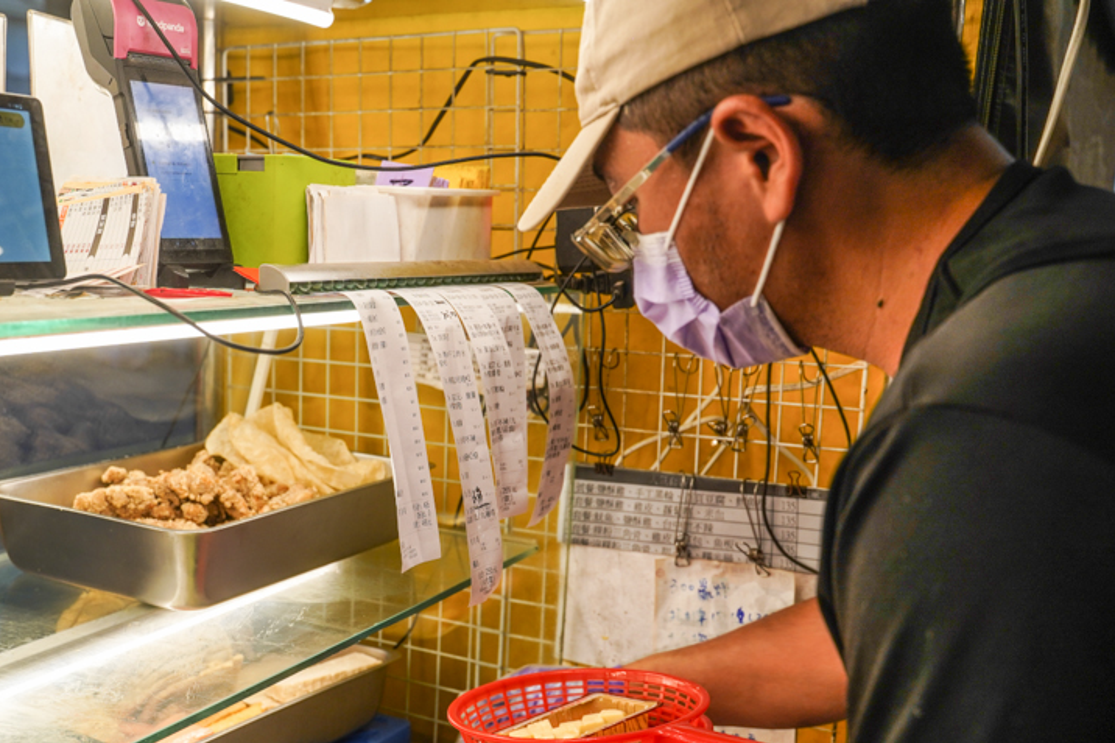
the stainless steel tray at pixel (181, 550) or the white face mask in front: white face mask
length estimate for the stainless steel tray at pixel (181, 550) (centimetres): 34
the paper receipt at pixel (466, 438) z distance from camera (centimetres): 124
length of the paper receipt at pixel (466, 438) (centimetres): 26
